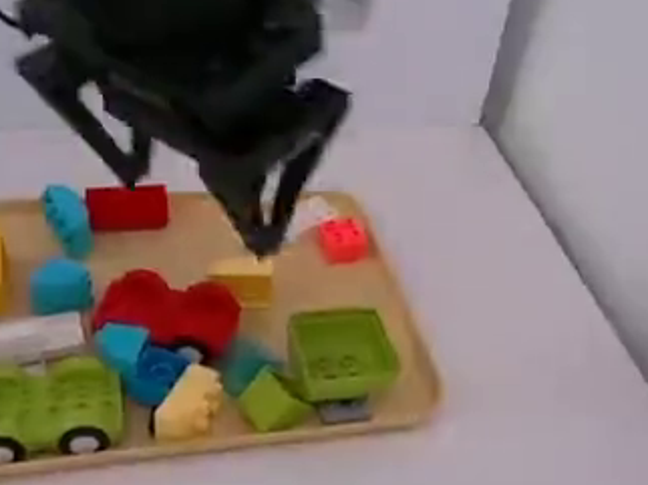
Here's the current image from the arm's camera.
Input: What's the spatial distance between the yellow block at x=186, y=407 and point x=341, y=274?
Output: 200 mm.
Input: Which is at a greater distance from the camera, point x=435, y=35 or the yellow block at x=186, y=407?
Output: Point x=435, y=35.
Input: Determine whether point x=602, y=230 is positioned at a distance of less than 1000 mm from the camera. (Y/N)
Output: Y.
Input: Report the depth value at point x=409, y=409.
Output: 530 mm.
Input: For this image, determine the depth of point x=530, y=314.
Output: 631 mm.
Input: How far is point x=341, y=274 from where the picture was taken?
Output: 636 mm.
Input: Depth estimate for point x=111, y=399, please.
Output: 480 mm.
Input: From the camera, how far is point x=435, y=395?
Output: 536 mm.
